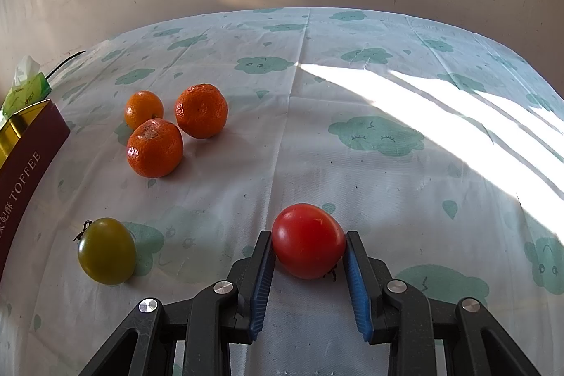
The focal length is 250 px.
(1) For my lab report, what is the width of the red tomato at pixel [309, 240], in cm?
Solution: 3.3 cm
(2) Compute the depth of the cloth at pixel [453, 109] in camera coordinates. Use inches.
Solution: 8.1 in
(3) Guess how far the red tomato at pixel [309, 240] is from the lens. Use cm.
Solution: 10.0 cm
